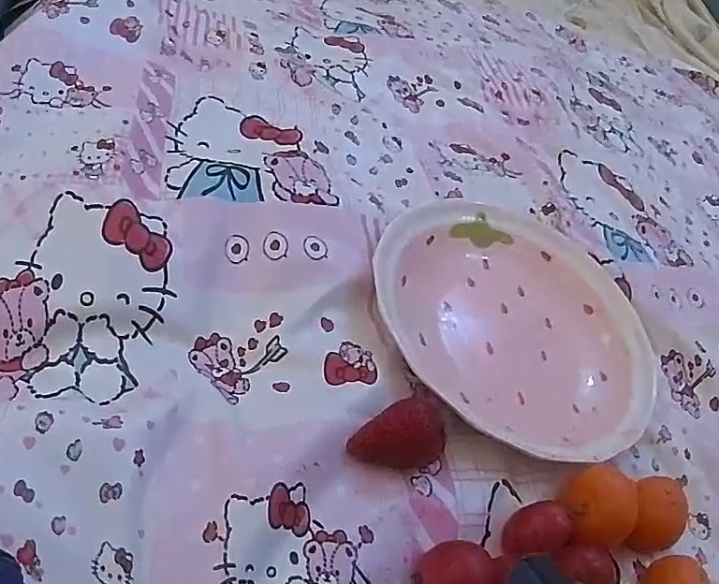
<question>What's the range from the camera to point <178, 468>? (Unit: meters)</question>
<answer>0.224 m</answer>
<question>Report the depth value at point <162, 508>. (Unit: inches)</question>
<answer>8.3 in</answer>
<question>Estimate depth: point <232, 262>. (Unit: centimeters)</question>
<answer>31.7 cm</answer>
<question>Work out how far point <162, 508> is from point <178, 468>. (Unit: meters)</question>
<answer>0.019 m</answer>
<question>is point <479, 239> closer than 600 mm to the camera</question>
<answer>yes</answer>
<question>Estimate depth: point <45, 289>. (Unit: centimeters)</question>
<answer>26.2 cm</answer>
